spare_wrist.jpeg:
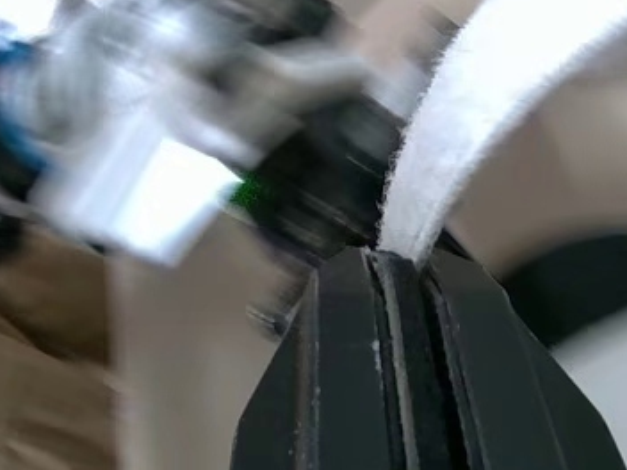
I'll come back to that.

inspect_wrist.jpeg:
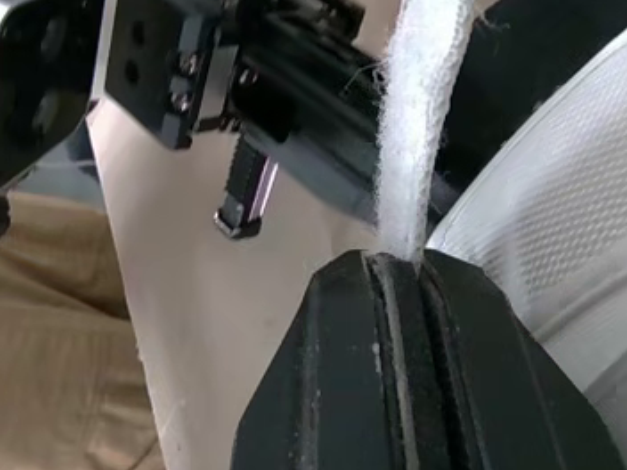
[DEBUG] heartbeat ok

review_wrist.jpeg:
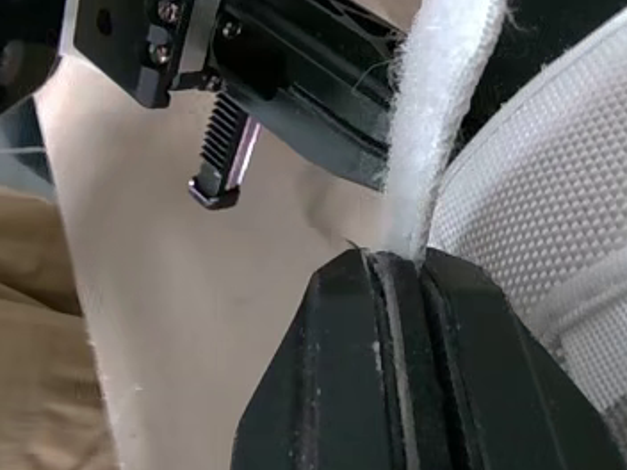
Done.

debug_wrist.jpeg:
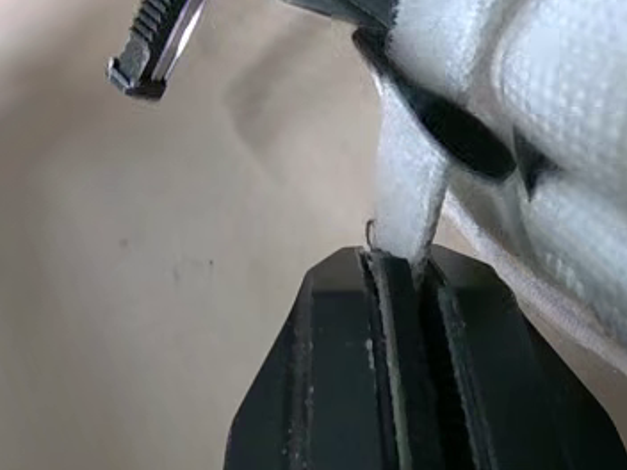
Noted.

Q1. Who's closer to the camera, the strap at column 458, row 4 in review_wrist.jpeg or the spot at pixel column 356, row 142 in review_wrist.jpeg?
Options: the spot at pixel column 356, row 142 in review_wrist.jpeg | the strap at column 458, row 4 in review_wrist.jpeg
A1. the strap at column 458, row 4 in review_wrist.jpeg

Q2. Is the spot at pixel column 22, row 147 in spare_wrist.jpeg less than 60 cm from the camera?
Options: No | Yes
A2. Yes

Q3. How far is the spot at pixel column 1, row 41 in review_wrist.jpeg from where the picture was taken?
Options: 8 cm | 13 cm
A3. 13 cm

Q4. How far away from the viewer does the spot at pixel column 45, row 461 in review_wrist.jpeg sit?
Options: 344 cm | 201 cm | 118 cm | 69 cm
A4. 69 cm

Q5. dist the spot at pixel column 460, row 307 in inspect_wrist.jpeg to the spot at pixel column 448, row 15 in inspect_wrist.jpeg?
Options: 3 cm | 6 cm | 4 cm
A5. 4 cm

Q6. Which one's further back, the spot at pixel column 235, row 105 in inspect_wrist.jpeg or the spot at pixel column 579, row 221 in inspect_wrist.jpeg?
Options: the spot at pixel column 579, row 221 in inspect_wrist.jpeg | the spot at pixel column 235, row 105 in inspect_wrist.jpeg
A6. the spot at pixel column 235, row 105 in inspect_wrist.jpeg

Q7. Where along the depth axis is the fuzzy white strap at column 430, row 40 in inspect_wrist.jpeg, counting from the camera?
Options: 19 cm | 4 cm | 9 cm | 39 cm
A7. 9 cm

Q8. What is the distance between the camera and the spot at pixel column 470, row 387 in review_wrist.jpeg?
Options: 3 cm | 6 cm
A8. 6 cm

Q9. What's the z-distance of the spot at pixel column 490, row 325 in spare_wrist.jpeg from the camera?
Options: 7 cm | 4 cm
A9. 7 cm

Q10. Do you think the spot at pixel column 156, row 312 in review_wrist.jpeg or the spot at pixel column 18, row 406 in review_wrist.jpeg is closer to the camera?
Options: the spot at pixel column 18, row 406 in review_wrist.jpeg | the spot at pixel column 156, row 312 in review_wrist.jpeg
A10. the spot at pixel column 156, row 312 in review_wrist.jpeg

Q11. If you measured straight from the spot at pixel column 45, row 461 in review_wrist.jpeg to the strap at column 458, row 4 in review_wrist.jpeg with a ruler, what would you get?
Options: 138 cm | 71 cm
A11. 71 cm

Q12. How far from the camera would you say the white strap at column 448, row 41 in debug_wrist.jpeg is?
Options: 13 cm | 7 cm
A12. 7 cm

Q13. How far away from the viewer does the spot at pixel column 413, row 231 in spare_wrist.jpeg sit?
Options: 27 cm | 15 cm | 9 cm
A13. 9 cm

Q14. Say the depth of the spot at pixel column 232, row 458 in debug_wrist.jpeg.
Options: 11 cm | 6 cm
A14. 6 cm

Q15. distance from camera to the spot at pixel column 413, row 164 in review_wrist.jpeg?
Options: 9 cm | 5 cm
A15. 9 cm

